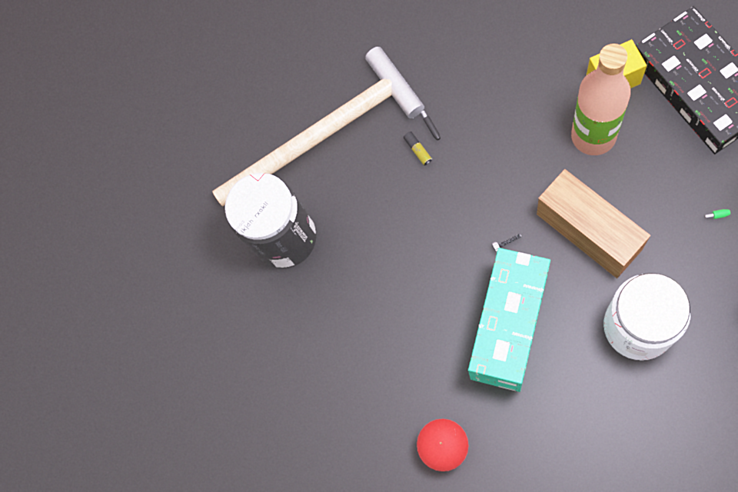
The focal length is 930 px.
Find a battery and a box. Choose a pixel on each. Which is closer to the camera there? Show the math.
Battery: pixel (417, 148), depth ≈ 126.8 cm
Box: pixel (509, 319), depth ≈ 111.4 cm
Depths: 111.4 < 126.8
Closer: box
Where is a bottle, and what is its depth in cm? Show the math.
Location: (602, 103)
Edge pixels: (579, 93), (626, 105)
Size in the image = √((626 - 579)² + (105 - 93)²) = 49 px
True size ≈ 5.8 cm
Depth = focal length × true size / size in the image = 930 × 5.8 / 49 = 110.1 cm
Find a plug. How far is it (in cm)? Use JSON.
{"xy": [718, 214], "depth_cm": 119.2}
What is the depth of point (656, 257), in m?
1.199
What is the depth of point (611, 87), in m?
1.074
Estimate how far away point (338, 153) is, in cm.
129.7
